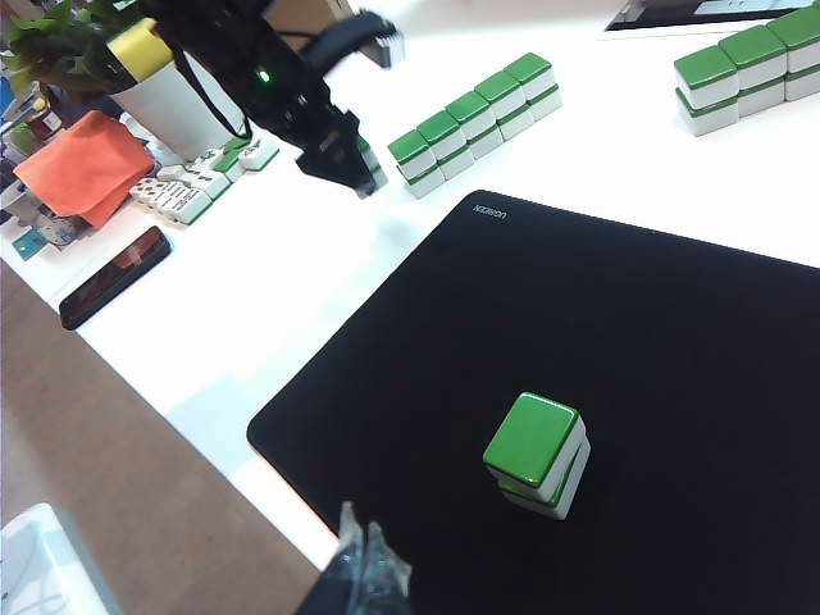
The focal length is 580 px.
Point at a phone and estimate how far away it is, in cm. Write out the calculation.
Location: (113, 274)
Endpoints: (62, 322), (164, 237)
Size in the image = √((164 − 62)² + (322 − 237)²) = 133 px
True size ≈ 15.5 cm
Depth = focal length × true size / size in the image = 580 × 15.5 / 133 = 67.6 cm
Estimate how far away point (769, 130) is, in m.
0.419
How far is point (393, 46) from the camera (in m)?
0.444
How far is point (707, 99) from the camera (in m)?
0.425
